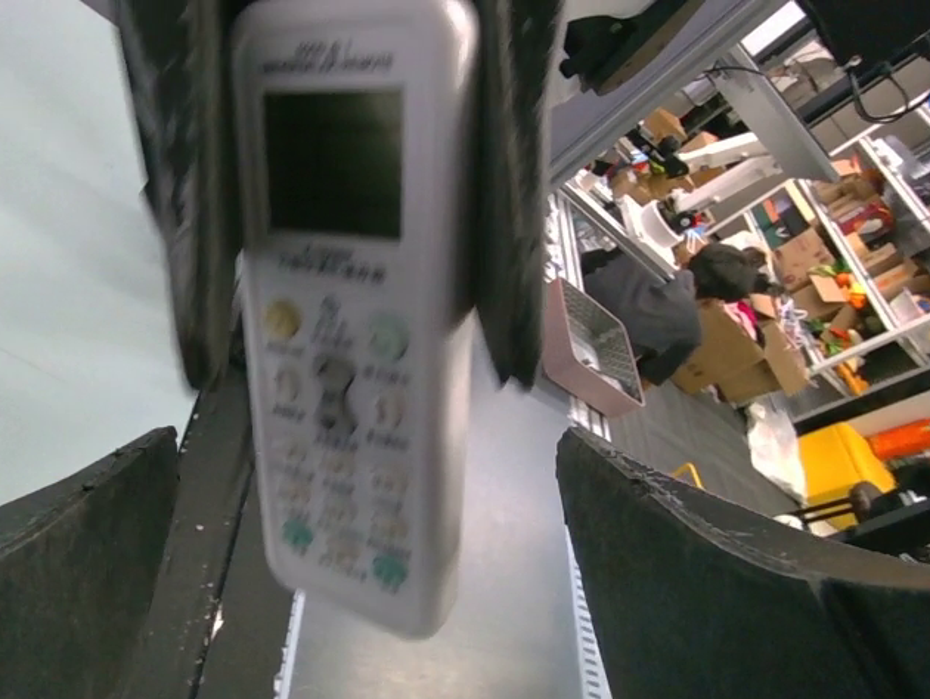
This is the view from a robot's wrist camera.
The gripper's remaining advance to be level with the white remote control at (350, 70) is 2.3 centimetres.
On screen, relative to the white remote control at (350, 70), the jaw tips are lower.
